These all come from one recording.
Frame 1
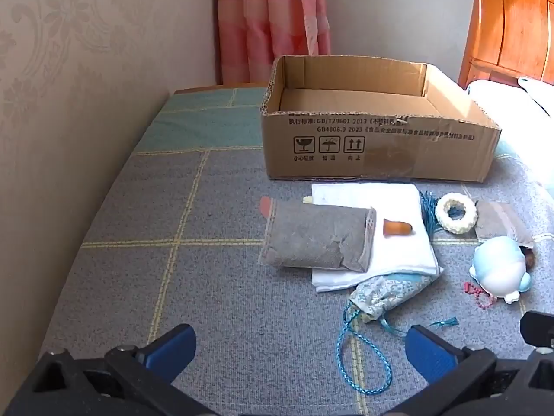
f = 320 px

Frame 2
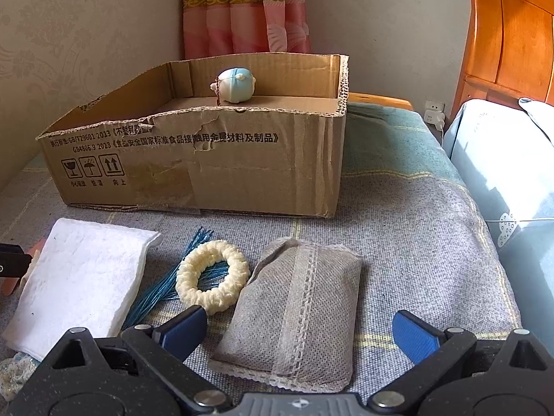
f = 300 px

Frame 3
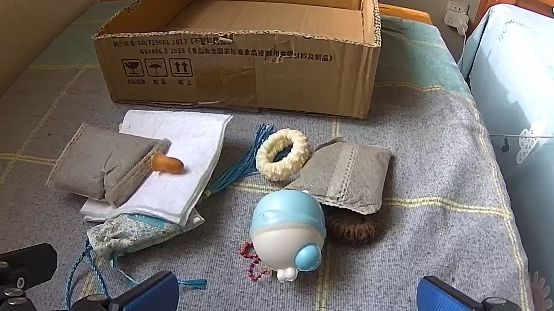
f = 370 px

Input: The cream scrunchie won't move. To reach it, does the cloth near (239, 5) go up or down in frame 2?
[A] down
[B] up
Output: [A]
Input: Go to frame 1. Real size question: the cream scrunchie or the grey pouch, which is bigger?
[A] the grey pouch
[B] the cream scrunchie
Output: [A]
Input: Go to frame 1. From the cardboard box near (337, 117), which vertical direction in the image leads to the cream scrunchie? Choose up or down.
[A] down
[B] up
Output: [A]
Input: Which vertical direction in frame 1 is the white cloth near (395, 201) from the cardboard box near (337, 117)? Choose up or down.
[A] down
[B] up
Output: [A]
